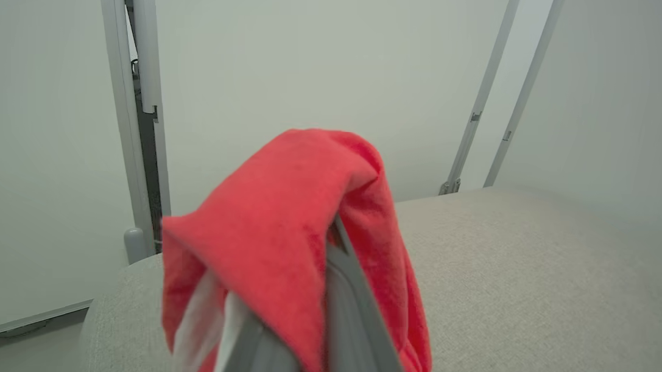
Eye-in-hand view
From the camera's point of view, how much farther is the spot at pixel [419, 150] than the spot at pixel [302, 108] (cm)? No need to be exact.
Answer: Around 33 centimetres, I think.
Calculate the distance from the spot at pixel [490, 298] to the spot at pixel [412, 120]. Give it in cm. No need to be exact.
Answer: Estimated: 66 centimetres.
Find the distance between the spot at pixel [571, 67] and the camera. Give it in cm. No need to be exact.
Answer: Roughly 83 centimetres from the viewpoint.
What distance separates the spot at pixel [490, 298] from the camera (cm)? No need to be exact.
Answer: Maybe 38 centimetres.
